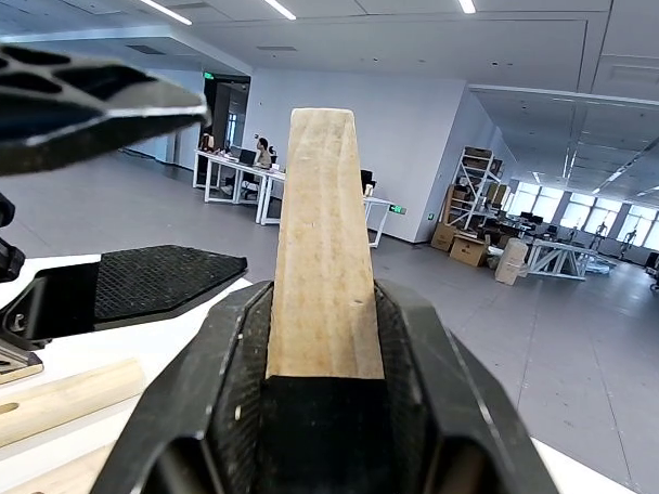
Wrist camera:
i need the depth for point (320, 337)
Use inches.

3

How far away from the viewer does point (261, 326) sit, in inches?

3

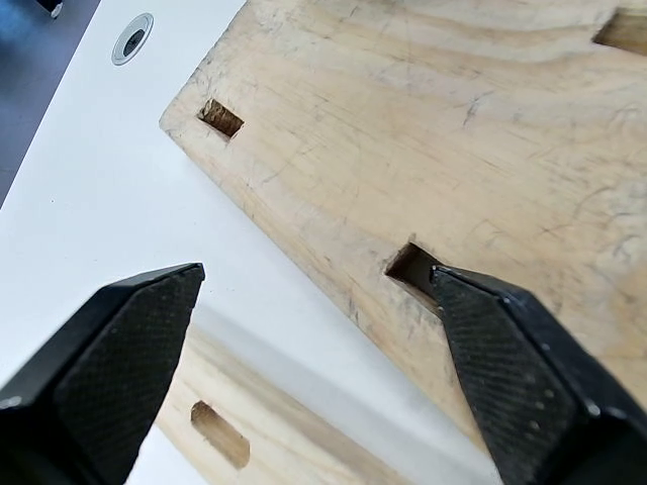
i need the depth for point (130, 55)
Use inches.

11

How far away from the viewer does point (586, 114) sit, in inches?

4

